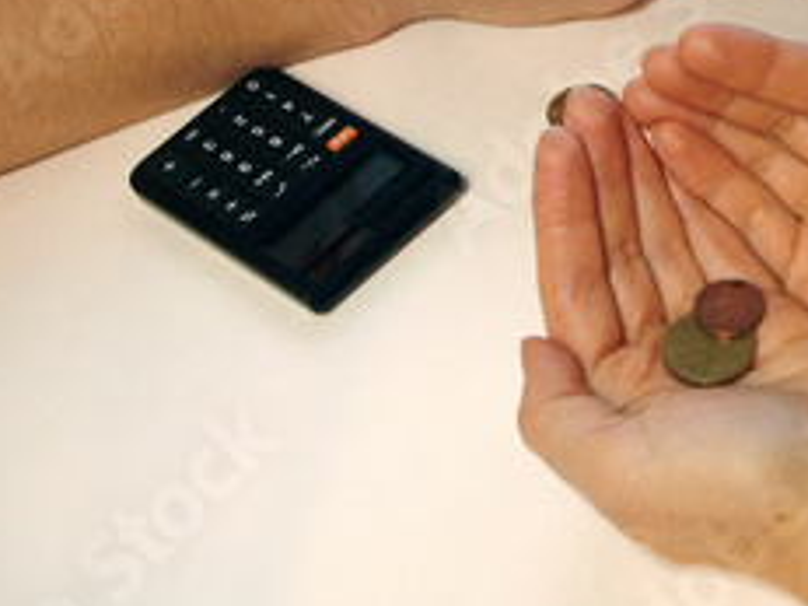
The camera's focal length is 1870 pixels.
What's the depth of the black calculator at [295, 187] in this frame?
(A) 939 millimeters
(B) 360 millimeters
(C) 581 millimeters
C
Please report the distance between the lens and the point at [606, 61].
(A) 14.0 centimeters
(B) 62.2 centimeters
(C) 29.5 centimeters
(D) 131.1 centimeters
B
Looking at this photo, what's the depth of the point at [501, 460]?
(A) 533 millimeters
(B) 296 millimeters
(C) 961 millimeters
A
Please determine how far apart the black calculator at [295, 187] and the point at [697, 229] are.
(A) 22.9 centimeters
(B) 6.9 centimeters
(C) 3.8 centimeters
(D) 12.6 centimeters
D
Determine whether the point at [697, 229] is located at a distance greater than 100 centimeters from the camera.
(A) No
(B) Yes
A
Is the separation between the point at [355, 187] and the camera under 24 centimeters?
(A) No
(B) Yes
A
